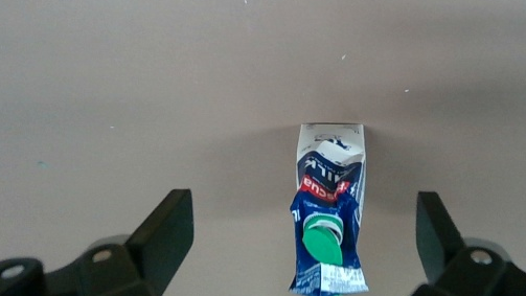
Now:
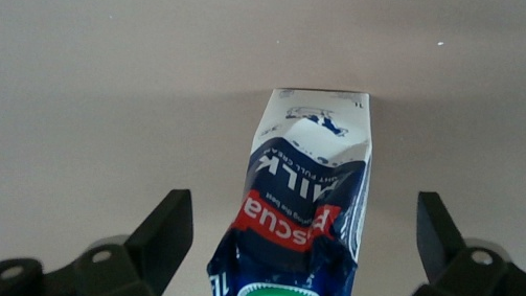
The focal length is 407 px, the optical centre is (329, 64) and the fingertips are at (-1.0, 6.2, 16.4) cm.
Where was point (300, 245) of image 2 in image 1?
[331, 199]
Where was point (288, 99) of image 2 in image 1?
[312, 130]
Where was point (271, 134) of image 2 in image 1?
[308, 149]
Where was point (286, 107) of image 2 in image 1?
[312, 134]
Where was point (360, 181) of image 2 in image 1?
[359, 173]
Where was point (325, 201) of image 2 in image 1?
[341, 180]
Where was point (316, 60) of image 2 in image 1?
[328, 104]
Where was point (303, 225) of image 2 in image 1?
[331, 192]
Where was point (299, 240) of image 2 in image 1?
[330, 197]
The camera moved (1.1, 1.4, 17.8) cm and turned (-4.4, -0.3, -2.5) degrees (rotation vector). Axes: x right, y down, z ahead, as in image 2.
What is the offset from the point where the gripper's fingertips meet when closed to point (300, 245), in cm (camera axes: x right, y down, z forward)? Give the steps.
In image 1: (331, 199)
Lens distortion: small
With the camera's turn undone = (331, 199) rotated by (4.4, 0.3, 2.5) degrees = (328, 165)
Disparity in y = 165 - 245 = -80 px
Pixels from centre = 165 - 64 = 101 px
Depth = (focal length × move down - pixels from centre × move ahead) / disparity = (407 × 1.4 - 101 × 17.8) / (-80) = (569.8 - 1797.8) / (-80) = -1228 / (-80) = 15.3 cm
Right of the camera = (x - centre x) × depth / focal length = (300 - 329) × 15.3 / 407 = -1.1 cm
Down from the camera = (y - centre y) × depth / focal length = (245 - 64) × 15.3 / 407 = 6.8 cm
Offset = (right, down, depth) - fingertips = (-1.1, 6.8, 15.3) - (-1.0, 6.2, 16.4) = (-0.1, 0.6, -1.1) cm
Between the fingers? yes
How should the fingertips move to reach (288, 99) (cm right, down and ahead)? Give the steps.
In image 1: (312, 130)
Lens distortion: small, but the parallax is too slight for a reliable depth
Estimated depth ≈ 28.5 cm
Right of the camera = (x - centre x) × depth / focal length = (288 - 329) × 28.5 / 407 = -2.9 cm
Down from the camera = (y - centre y) × depth / focal length = (99 - 64) × 28.5 / 407 = 2.5 cm
Offset = (right, down, depth) - fingertips = (-2.9, 2.5, 28.5) - (-1.0, 6.2, 16.4) = (-1.9, -3.7, 12.1) cm
Between the fingers? no
